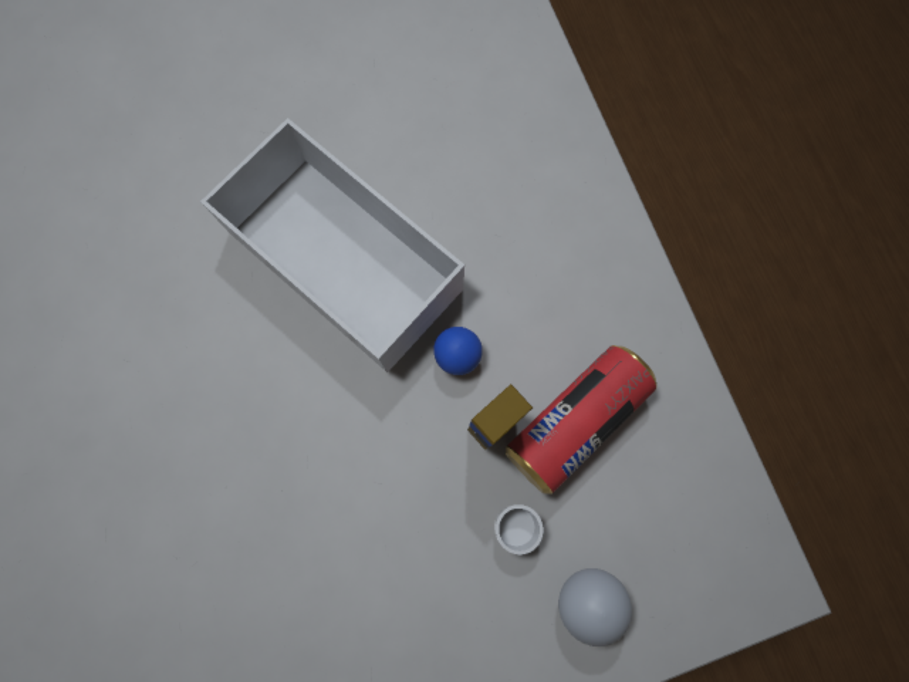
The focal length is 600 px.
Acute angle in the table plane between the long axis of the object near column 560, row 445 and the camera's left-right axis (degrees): 43°
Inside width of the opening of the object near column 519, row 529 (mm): 33 millimeters
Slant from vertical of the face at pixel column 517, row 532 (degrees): 90°
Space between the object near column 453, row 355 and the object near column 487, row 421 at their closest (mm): 35 millimeters
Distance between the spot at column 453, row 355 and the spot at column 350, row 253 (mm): 148 millimeters
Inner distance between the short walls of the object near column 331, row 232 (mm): 197 millimeters
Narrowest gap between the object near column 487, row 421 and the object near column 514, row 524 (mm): 50 millimeters
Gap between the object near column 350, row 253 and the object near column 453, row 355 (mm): 16 millimeters
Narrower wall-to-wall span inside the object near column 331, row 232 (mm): 98 millimeters
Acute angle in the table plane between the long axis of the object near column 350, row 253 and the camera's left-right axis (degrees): 41°
